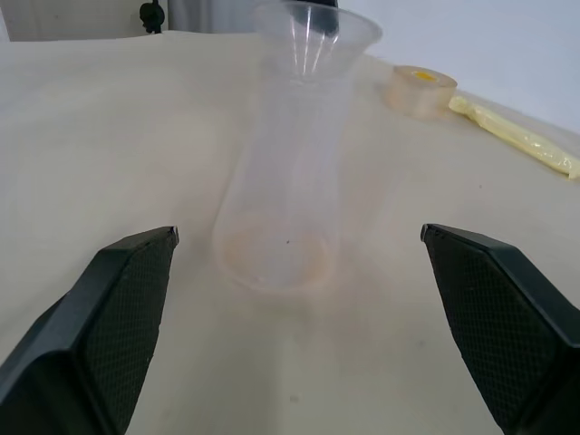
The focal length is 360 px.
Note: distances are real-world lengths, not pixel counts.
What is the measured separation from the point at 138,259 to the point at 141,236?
1.5 centimetres

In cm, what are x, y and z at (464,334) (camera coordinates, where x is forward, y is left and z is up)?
(8.1, -4.1, -2.7)

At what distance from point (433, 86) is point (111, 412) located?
52.3 centimetres

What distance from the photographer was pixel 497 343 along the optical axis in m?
0.069

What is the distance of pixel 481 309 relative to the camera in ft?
0.244

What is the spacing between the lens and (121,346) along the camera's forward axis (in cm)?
6.6

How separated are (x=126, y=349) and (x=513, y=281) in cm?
7.4

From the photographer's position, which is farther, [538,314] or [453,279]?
[453,279]

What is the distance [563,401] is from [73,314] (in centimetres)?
8.2

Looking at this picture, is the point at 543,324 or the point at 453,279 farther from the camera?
the point at 453,279

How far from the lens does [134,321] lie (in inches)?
2.81

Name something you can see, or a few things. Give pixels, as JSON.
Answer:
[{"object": "funnel", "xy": [314, 37]}, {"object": "bottle", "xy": [287, 173]}]

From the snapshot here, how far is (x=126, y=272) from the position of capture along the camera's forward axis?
0.069m

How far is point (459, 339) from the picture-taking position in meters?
0.084

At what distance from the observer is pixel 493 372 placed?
7.0cm

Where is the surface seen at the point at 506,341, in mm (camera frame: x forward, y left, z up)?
(67, -42, -23)

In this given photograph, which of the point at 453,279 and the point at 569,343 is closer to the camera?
the point at 569,343

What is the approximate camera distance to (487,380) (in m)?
0.072
